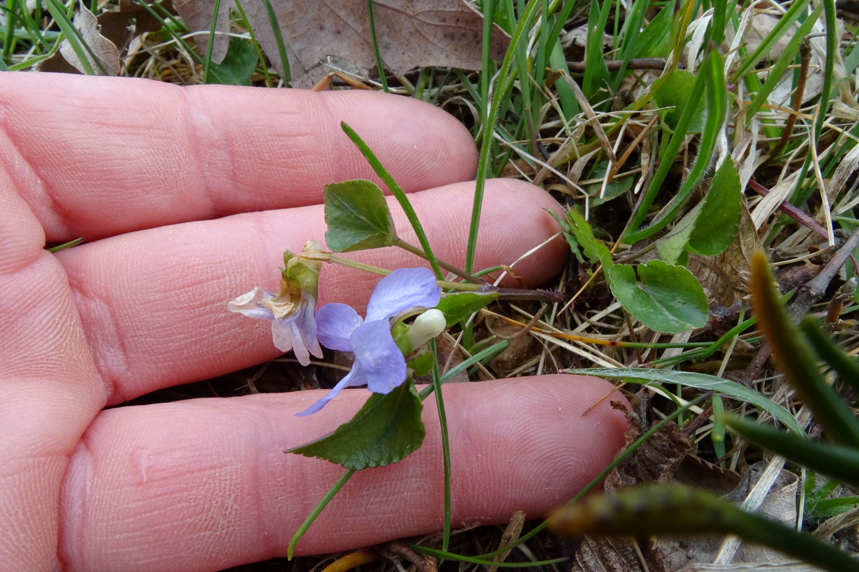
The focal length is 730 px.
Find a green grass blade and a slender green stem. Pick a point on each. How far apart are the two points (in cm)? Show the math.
Green grass blade: pixel (696, 383), depth ≈ 9.5 cm
Slender green stem: pixel (602, 474), depth ≈ 9.9 cm
Offset in the image plane ≈ 1.7 cm
Depth offset = 9.9 − 9.5 = 0.4 cm
Total distance = √(offset in the image plane² + depth offset²) = √(1.7² + 0.4²) = 1.7 cm
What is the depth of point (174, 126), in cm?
13.1
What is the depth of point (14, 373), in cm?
11.0
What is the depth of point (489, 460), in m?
0.112
